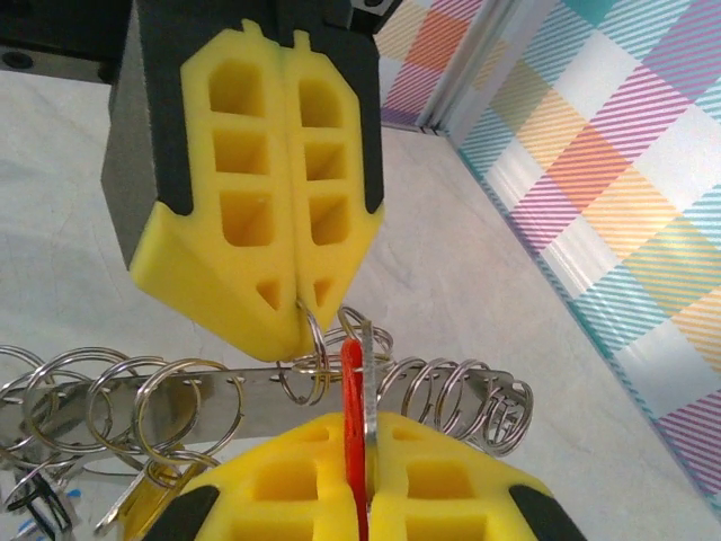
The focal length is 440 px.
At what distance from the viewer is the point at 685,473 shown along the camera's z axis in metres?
0.477

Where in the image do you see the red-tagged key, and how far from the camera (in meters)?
(353, 452), 0.070 meters

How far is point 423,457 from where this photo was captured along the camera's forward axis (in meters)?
0.071

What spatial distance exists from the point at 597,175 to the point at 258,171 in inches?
24.49

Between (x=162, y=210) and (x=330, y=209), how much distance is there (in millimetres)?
37

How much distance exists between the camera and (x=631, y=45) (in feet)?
1.819

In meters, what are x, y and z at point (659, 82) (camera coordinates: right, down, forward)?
(0.366, -0.227, 0.527)

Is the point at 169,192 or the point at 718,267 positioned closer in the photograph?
the point at 169,192

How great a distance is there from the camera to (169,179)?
0.073m

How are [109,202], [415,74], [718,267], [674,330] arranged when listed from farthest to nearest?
[415,74], [674,330], [718,267], [109,202]

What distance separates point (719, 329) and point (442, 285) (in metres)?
0.301

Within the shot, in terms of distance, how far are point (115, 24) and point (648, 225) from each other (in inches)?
23.76

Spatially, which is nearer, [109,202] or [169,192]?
[169,192]

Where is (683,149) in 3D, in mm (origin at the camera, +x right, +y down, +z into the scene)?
(379, -142, 506)

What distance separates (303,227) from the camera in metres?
0.090

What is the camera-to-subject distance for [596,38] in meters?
0.592

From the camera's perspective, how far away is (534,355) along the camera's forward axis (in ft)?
1.654

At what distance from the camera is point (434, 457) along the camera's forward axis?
0.071 metres
